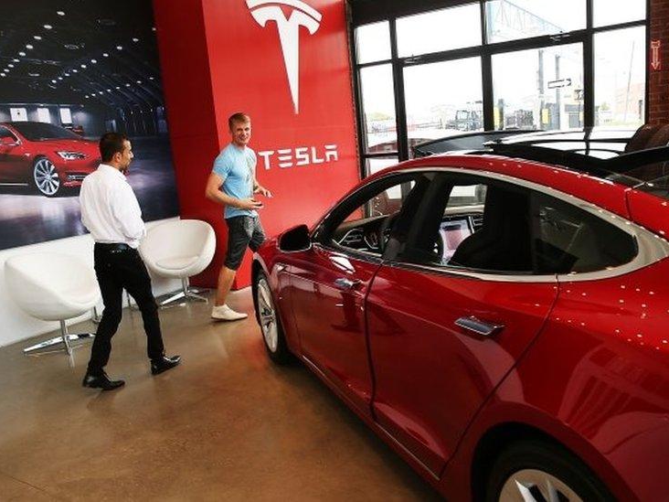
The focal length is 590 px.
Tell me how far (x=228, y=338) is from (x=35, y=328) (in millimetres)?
1776

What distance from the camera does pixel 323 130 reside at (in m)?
6.77

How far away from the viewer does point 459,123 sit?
7.31 m

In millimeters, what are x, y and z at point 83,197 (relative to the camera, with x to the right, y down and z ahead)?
(-1433, -303, 3441)

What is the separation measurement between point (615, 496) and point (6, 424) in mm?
3284

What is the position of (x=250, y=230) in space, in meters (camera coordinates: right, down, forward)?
(-0.68, -0.16, 4.83)

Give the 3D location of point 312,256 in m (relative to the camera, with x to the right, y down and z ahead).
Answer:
(-0.10, 0.03, 2.79)

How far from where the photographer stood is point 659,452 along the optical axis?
1.10 m

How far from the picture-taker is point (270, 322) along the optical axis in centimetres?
375

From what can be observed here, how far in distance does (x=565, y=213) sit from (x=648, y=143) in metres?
0.43

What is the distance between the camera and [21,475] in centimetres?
281

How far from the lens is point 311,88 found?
663 cm

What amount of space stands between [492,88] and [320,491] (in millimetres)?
5557

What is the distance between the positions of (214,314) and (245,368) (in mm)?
1209

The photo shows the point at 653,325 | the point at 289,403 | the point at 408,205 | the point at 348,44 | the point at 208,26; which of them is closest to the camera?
the point at 653,325

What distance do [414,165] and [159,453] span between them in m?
1.85

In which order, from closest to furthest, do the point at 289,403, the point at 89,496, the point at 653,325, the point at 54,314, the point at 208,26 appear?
1. the point at 653,325
2. the point at 89,496
3. the point at 289,403
4. the point at 54,314
5. the point at 208,26

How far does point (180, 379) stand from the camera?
12.4 ft

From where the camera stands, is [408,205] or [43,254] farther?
[43,254]

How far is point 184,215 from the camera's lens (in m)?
5.97

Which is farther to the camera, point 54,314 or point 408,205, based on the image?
point 54,314

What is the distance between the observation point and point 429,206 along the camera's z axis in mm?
2087

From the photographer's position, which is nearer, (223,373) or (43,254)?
(223,373)
